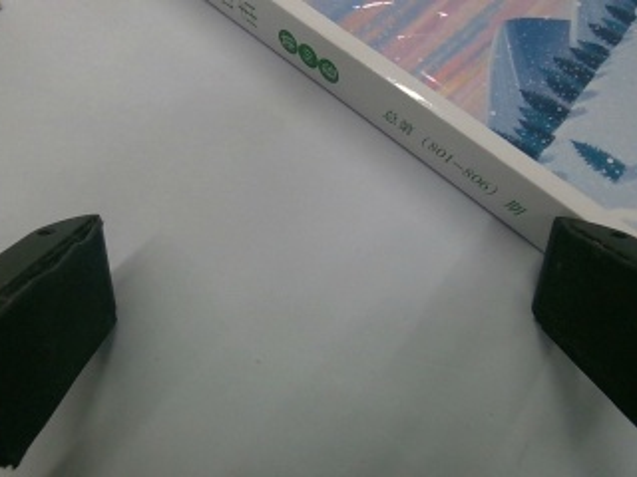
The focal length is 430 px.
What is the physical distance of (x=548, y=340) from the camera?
0.319 ft

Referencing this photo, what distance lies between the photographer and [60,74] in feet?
0.385

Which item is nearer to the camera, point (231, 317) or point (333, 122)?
point (231, 317)

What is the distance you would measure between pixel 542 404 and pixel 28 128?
0.141m

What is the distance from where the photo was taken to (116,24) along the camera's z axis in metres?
0.125

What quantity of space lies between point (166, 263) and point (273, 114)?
0.049m

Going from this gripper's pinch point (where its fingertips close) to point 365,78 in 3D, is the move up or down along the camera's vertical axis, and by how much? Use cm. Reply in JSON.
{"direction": "up", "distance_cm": 4.0}

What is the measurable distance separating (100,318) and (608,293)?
3.43 inches

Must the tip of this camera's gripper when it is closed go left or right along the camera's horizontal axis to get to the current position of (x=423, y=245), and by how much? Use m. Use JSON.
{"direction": "right", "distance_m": 0.021}

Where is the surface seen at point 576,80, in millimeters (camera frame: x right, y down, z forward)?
(68, -42, 117)

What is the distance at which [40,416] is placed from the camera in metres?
0.062

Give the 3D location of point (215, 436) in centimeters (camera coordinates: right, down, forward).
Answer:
(-2.1, 4.0, 8.7)

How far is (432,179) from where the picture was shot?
11.1 centimetres

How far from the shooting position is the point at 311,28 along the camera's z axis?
0.341 feet

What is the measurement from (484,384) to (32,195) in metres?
0.115

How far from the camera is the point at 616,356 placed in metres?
0.071

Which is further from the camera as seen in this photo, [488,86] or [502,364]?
[488,86]

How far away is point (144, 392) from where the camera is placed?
0.291 feet

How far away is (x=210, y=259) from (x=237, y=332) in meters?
0.019

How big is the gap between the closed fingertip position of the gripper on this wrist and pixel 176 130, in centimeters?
5.2

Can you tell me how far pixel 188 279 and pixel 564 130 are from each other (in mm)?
100

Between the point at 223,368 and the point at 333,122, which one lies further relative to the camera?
the point at 333,122

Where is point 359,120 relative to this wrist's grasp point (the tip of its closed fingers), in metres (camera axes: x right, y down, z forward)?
(0.007, -0.034, 0.004)

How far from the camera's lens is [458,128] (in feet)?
0.314

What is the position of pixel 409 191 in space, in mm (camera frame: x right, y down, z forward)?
(22, -12, 109)
